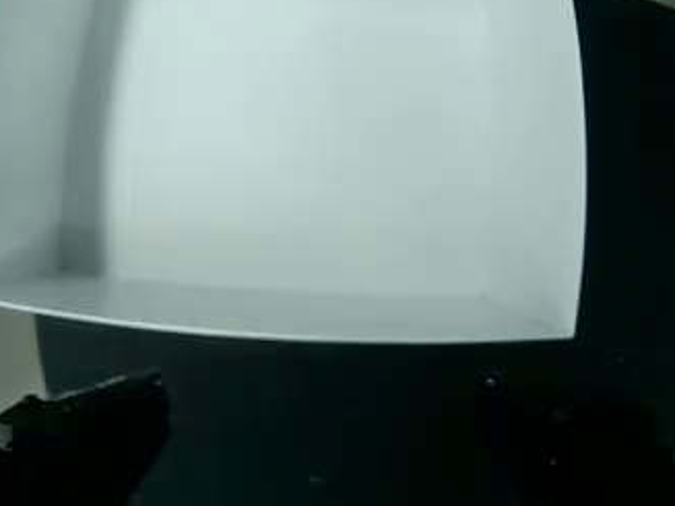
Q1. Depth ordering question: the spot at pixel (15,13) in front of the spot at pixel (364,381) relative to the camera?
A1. Yes

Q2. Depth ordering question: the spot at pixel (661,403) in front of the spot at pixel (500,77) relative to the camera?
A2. No

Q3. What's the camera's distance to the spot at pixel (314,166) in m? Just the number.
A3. 0.340

